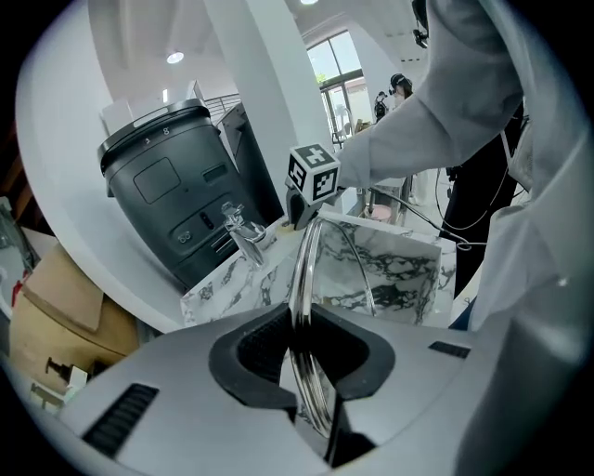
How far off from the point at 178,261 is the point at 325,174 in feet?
2.282

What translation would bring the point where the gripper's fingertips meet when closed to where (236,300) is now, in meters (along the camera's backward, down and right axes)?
(-0.193, 0.100, -0.152)

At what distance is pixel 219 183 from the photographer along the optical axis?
576 millimetres

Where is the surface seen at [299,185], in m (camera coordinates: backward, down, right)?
(-0.244, -0.092, 0.005)

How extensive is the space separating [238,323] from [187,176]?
2.132 ft

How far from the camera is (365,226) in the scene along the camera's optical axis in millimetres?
313

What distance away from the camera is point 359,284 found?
0.379 metres

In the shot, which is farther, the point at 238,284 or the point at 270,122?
the point at 270,122

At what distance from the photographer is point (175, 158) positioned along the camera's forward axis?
415 mm

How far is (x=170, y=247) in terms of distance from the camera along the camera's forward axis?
486mm

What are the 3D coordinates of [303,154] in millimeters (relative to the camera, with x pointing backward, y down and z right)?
(-209, -133, 12)

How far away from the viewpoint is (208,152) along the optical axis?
0.508 m

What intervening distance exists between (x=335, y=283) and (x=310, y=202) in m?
0.280

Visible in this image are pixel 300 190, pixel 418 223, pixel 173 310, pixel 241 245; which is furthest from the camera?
pixel 418 223

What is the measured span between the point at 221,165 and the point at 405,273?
798mm

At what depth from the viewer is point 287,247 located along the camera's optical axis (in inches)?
15.77

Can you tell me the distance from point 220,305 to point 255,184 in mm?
885

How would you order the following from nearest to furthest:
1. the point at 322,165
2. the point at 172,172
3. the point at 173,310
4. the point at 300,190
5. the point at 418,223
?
the point at 322,165
the point at 300,190
the point at 172,172
the point at 173,310
the point at 418,223

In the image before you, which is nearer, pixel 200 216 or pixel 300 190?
pixel 300 190

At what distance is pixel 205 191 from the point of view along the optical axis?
0.538m

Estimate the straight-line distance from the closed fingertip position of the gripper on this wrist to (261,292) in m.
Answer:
0.269

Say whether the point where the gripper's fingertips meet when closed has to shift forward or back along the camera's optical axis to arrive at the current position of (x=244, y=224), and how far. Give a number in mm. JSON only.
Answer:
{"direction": "forward", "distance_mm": 171}

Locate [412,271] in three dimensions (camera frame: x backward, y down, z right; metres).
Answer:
(-0.282, 0.087, 0.284)

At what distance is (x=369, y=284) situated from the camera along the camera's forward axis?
366 mm

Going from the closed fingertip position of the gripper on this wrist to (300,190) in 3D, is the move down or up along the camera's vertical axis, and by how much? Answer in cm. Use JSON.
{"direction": "up", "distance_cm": 13.8}

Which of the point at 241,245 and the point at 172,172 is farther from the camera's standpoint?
the point at 172,172

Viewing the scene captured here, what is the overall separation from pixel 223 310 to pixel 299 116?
626 mm
